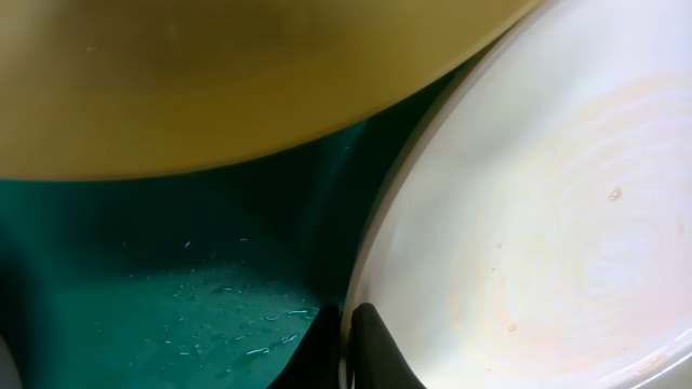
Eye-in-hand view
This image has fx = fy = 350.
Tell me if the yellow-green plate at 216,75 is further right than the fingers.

No.

